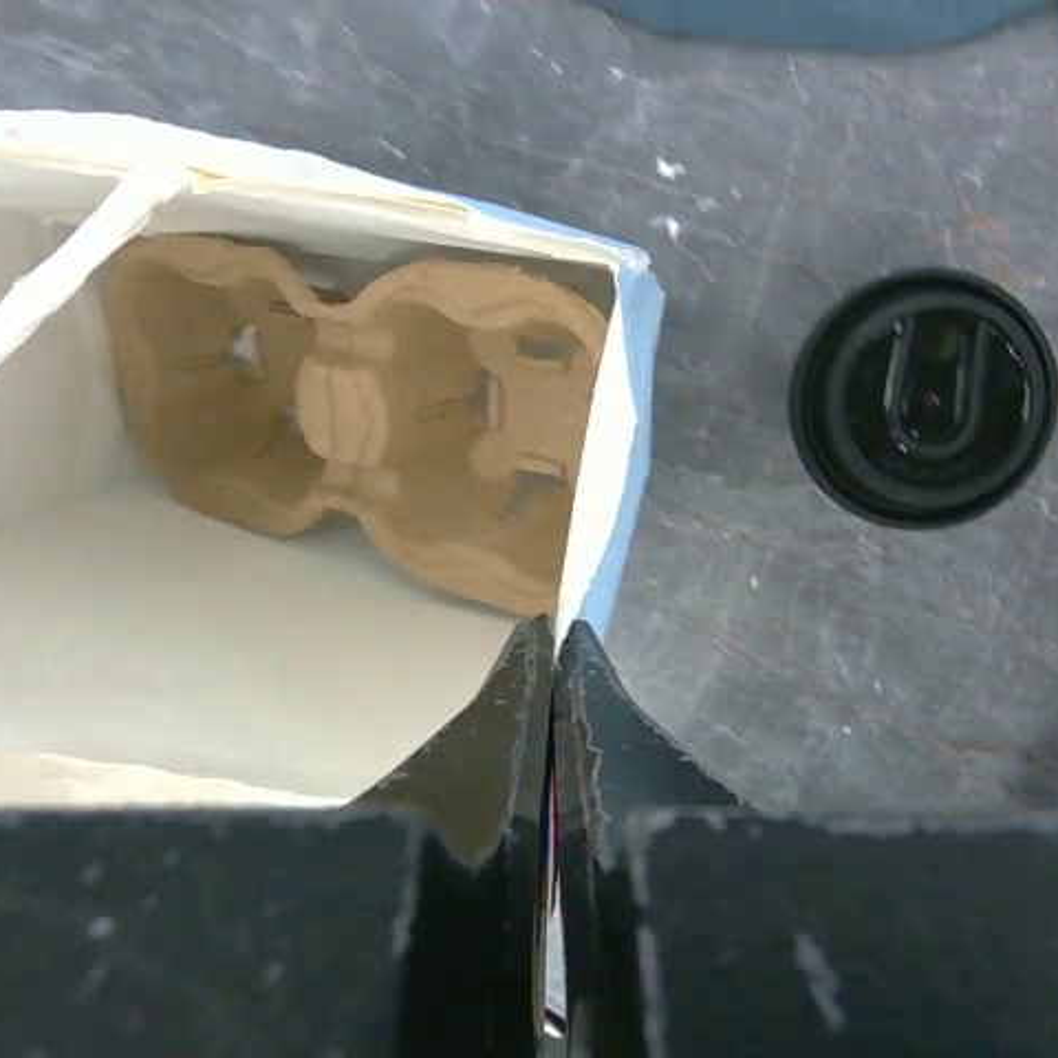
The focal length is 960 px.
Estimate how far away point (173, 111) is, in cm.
42.4
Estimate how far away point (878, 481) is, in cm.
31.5
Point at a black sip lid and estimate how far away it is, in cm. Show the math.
Position in the image: (922, 384)
Edge pixels: (792, 400), (1056, 400)
Apparent size = 1056 − 792 = 264 px
Actual size ≈ 8.8 cm
Distance from the camera = focal length × actual size / apparent size = 960 × 8.8 / 264 = 32.0 cm
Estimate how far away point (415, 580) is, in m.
0.332
